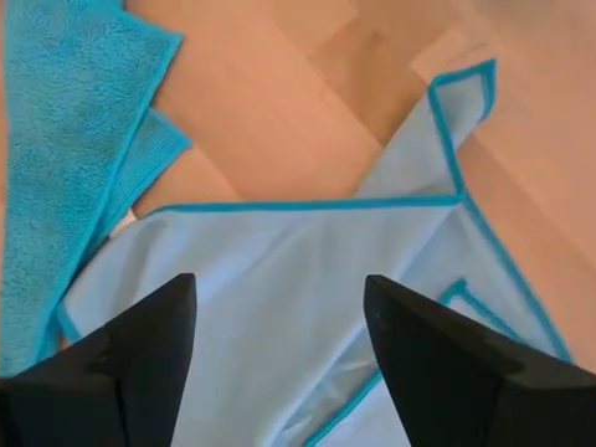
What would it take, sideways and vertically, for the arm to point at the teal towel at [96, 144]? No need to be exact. 12 centimetres left / 1 centimetre up
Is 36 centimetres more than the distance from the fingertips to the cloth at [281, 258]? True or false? true
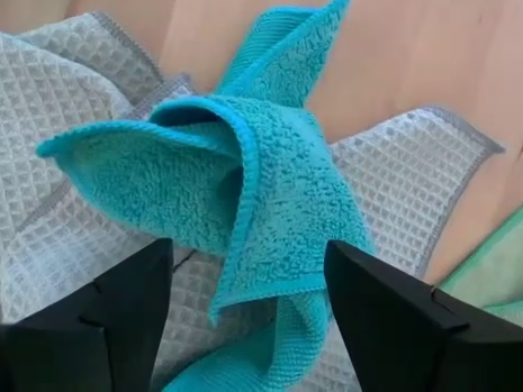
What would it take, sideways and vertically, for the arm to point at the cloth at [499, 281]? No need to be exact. 18 centimetres right / 8 centimetres down
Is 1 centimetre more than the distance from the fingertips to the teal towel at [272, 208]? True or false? false
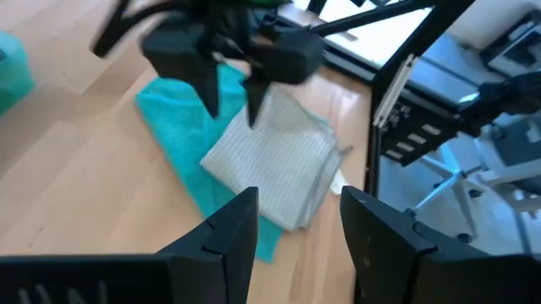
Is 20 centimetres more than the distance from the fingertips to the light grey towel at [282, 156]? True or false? false
